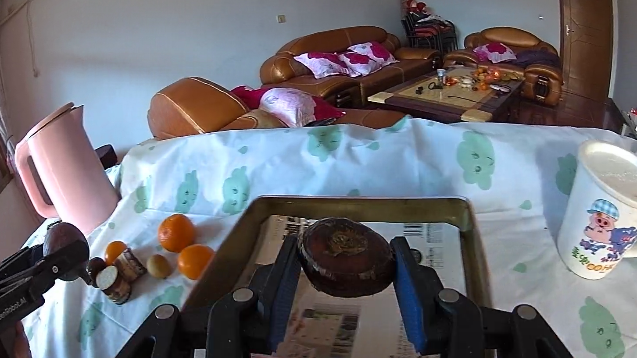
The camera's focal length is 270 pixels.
(1) If the small yellow-green fruit at 159,266 is tapped gently on its right side as the camera sees it, so it shifts a bit, are the flat dark brown fruit at 346,262 and the small yellow-green fruit at 159,266 closer together or further apart afterwards?
Solution: Further apart.
(2) Which way should a wrist camera swing, left or right, to re-center its view from the flat dark brown fruit at 346,262 to the small yellow-green fruit at 159,266?
Solution: Left.
(3) Which side of the image centre has room free of the white cloth at 472,158, right or left?
Solution: Left.
(4) Relative to the white cloth at 472,158, is the camera's pointing error a rightward one?
Solution: No.
